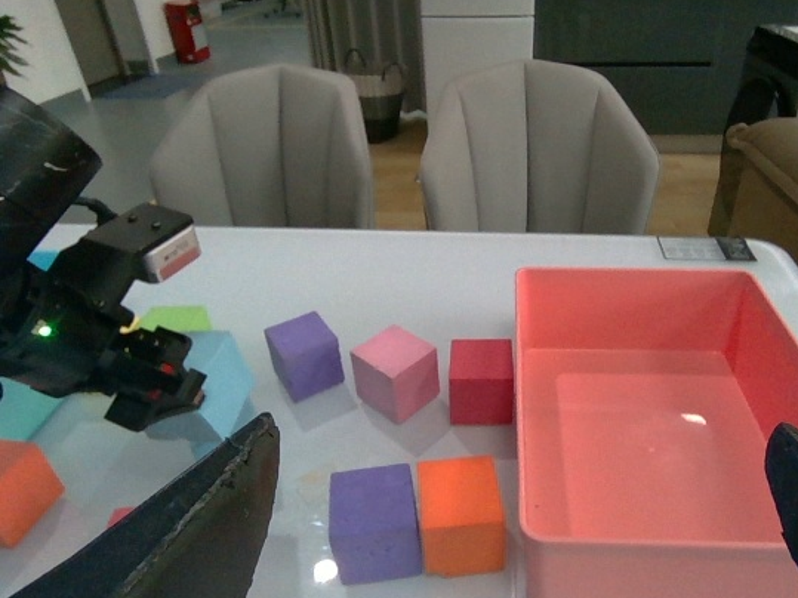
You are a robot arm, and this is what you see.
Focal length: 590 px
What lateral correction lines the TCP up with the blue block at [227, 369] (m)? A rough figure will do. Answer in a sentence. To line the gripper up with the blue block at [227, 369], it needs to move 0.21 m left.
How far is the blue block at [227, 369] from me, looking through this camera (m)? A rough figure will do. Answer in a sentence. The distance between the lens and the blue block at [227, 369] is 0.48 m.
